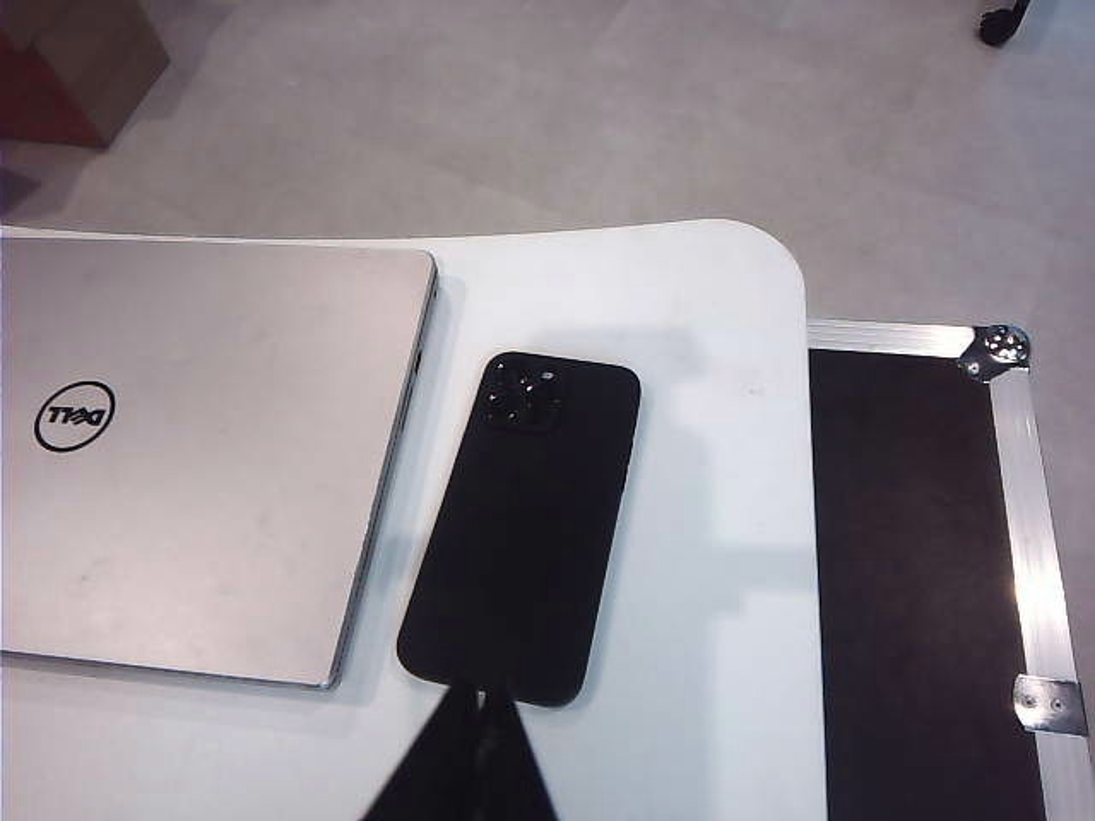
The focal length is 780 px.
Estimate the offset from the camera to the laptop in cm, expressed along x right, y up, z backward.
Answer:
[-17.3, 0.7, -38.7]
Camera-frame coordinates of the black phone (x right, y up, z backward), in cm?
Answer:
[-2.3, -8.4, -32.9]
